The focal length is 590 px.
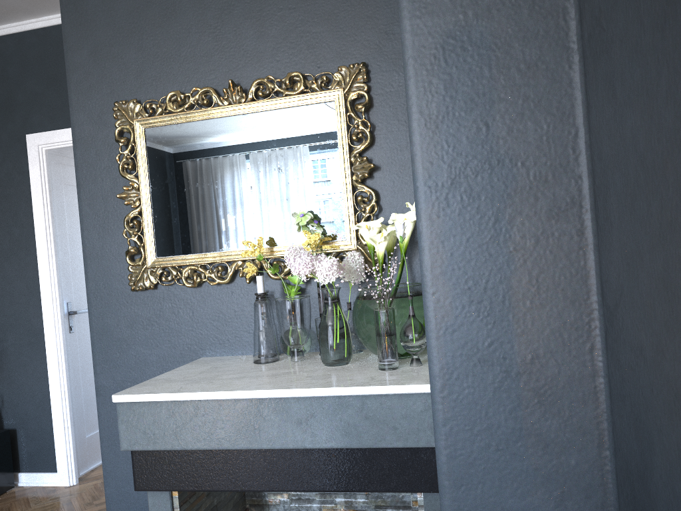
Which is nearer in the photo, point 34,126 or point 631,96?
point 631,96

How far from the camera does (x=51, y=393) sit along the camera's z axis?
3.80 metres

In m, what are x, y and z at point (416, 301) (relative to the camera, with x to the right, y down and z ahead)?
(0.24, 0.12, 1.88)

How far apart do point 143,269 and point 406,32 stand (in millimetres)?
1653

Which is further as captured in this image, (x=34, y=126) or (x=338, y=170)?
(x=34, y=126)

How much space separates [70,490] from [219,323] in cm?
219

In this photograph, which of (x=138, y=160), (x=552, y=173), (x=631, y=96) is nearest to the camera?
(x=631, y=96)

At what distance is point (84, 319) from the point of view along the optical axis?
4174mm

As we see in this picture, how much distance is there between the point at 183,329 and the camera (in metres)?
2.38

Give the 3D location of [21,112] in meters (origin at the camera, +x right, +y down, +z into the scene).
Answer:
(-2.07, -0.99, 3.83)

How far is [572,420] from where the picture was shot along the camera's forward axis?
1.02m

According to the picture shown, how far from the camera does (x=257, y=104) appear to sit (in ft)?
7.36

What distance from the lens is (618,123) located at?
793 millimetres

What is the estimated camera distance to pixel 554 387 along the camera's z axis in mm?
1021

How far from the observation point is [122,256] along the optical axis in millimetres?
2428

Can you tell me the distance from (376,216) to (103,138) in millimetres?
1187

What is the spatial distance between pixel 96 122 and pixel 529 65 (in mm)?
1965

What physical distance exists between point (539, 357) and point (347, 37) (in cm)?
157

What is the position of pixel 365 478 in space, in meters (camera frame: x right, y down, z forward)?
(0.07, 0.59, 1.63)

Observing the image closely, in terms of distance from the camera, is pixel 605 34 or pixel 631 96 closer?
pixel 631 96

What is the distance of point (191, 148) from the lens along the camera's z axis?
2.32 metres

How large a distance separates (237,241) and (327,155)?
0.48m

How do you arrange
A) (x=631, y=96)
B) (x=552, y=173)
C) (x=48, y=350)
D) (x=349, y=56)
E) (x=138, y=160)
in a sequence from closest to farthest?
(x=631, y=96) → (x=552, y=173) → (x=349, y=56) → (x=138, y=160) → (x=48, y=350)
